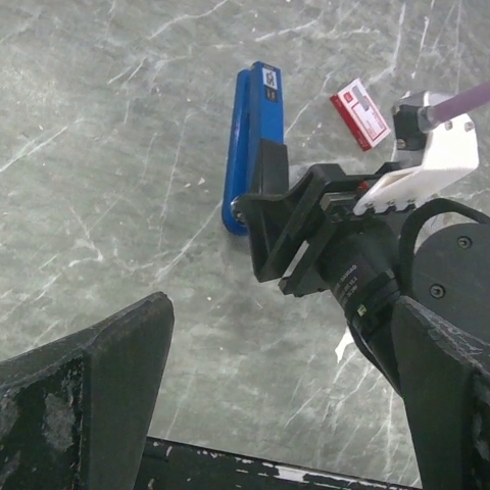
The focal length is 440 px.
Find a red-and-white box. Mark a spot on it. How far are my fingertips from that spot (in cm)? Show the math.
Where the fingertips would meet: pixel (280, 299), depth ~ 14.9 cm
Red-and-white box: pixel (355, 106), depth ~ 46.3 cm
Ahead = object depth - fingertip depth = 46.3 - 14.9 = 31.4 cm
Right of the fingertips ~ 6.6 cm
Down from the fingertips ~ -16.6 cm
Straight-line distance = sqrt(ahead**2 + right**2 + down**2) = sqrt(31.4**2 + 6.6**2 + (-16.6)**2) = 36.1 cm
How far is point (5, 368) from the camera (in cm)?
8.3
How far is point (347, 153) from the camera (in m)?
0.47
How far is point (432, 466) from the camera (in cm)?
10.4
